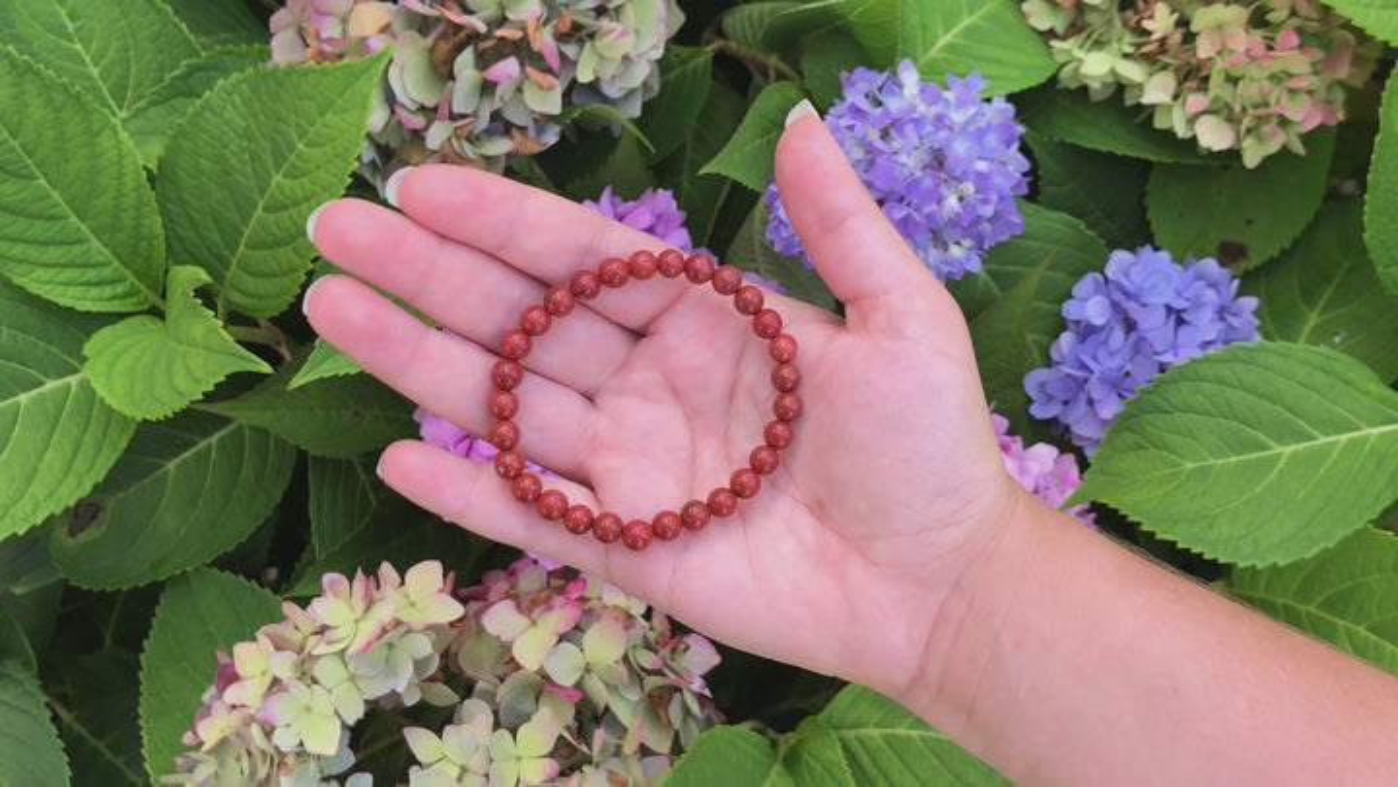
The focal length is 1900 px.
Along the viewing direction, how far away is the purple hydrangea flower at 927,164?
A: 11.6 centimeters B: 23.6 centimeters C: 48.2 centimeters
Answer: C: 48.2 centimeters
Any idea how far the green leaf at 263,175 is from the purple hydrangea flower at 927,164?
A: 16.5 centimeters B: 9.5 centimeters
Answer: A: 16.5 centimeters
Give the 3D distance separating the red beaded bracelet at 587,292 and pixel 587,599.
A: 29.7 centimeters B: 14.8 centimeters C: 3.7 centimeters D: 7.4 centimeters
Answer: D: 7.4 centimeters
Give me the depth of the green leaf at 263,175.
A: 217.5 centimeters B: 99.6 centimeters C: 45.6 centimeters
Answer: C: 45.6 centimeters
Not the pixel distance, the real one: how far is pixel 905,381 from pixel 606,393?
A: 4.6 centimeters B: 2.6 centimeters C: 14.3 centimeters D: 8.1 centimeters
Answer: D: 8.1 centimeters
